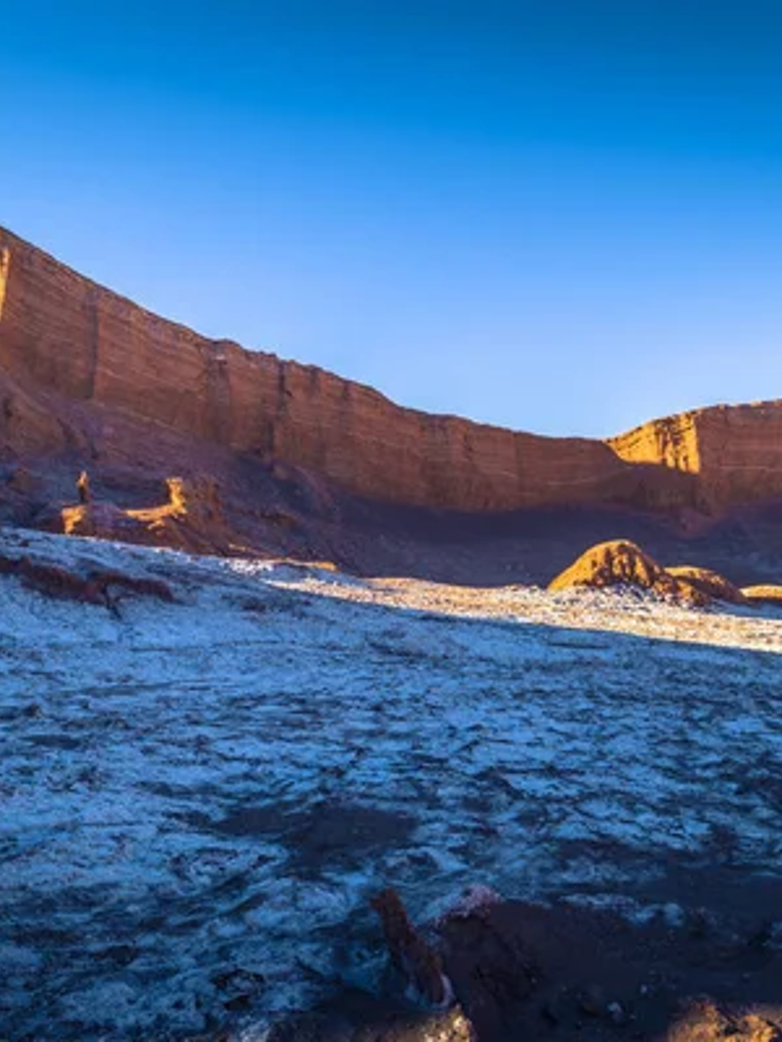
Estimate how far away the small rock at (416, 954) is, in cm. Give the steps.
Edges: (372, 896), (447, 1006)
True size ~ 44.4 cm
Size in pixels = sqrt((447 - 372)**2 + (1006 - 896)**2) = 133 px
Focal length ~ 770 px
Distance = focal length * true size / size in pixels = 770 * 44.4 / 133 = 257.1 cm
